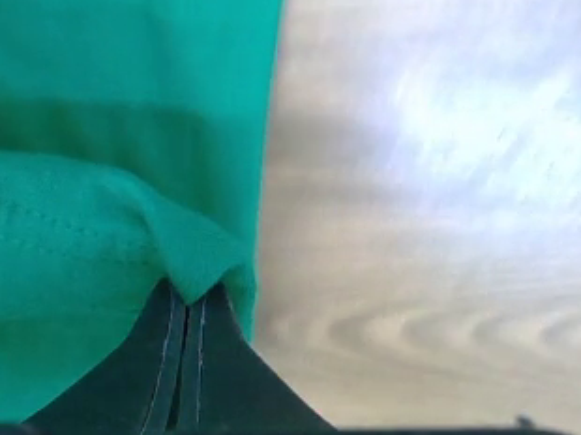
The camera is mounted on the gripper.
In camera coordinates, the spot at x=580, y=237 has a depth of 207 mm.
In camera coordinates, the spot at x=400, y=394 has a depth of 227 mm.
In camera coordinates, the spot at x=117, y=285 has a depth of 136 mm.
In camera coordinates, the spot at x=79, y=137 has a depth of 183 mm.
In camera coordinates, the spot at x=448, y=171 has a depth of 199 mm.
